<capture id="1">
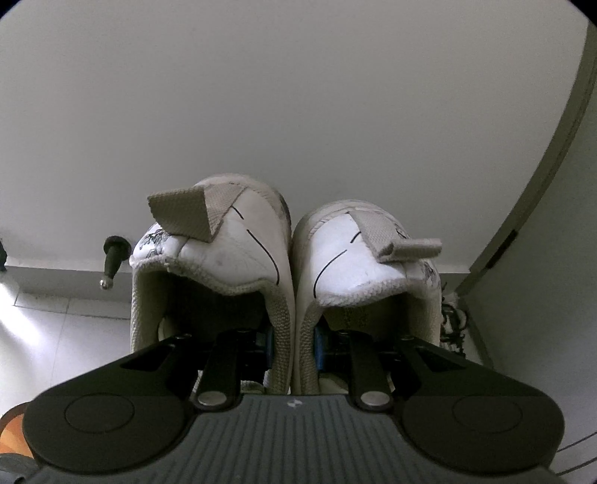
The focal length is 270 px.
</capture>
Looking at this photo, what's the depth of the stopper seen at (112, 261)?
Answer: About 33.4 centimeters from the camera.
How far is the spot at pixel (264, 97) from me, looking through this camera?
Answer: 23.9 centimeters from the camera.
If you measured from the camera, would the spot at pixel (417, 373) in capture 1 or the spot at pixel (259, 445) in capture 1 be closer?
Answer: The spot at pixel (259, 445) in capture 1 is nearer.
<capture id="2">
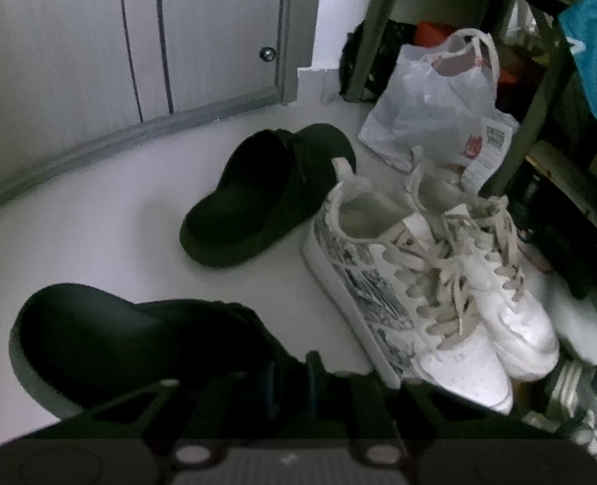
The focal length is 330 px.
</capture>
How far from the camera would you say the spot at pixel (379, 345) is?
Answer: Depth: 27.5 centimeters.
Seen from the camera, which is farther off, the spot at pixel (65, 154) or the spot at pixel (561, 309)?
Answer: I think the spot at pixel (65, 154).
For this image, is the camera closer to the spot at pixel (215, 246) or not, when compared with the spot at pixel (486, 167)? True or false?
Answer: True
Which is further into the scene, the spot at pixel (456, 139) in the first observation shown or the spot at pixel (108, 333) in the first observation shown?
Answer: The spot at pixel (108, 333) in the first observation shown is the more distant one.
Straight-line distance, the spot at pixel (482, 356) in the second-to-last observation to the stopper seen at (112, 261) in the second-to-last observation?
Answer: They're about 68.2 centimeters apart.
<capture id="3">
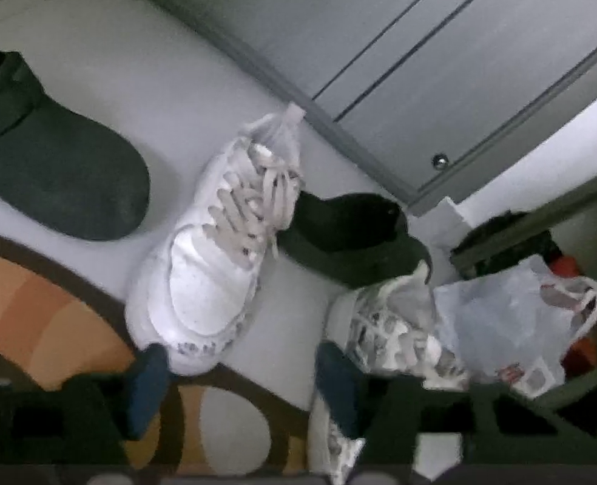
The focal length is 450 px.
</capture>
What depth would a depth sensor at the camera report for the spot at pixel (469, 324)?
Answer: It's roughly 64.8 centimeters from the lens.
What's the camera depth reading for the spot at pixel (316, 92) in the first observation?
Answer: It's about 24.2 centimeters away.
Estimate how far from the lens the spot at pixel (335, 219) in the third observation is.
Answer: 55.1 centimeters.
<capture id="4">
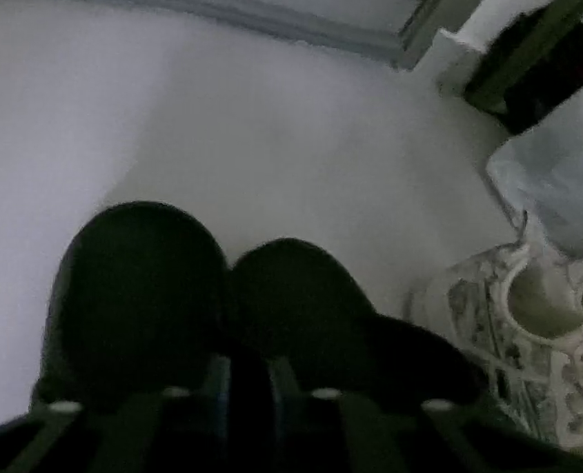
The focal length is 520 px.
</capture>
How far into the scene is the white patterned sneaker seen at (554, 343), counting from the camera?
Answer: The white patterned sneaker seen at (554, 343) sits about 29.0 centimeters away.
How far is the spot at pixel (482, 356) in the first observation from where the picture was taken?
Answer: It's about 45.6 centimeters away.
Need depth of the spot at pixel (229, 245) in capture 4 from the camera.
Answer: 34.2 centimeters or so.
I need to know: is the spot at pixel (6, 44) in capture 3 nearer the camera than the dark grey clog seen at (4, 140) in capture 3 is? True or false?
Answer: False
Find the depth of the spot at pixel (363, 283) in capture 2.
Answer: Depth: 27.8 centimeters.
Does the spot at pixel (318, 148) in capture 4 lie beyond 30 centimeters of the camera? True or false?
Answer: True
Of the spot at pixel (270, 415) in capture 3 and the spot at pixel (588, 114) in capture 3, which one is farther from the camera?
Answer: The spot at pixel (588, 114) in capture 3 lies farther out.
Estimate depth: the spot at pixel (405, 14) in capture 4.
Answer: 59.4 centimeters.
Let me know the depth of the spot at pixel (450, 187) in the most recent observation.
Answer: Around 53.5 centimeters.
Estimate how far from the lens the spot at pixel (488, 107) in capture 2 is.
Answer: 38.8 centimeters from the camera.
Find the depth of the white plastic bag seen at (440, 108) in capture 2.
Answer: 41.8 centimeters or so.
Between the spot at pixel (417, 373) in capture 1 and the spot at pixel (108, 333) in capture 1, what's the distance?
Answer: Around 45.6 centimeters, point to point.
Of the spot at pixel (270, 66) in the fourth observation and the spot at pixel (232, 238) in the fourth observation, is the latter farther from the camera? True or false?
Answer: False
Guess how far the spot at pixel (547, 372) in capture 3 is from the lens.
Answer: I'd say 57.2 centimeters.
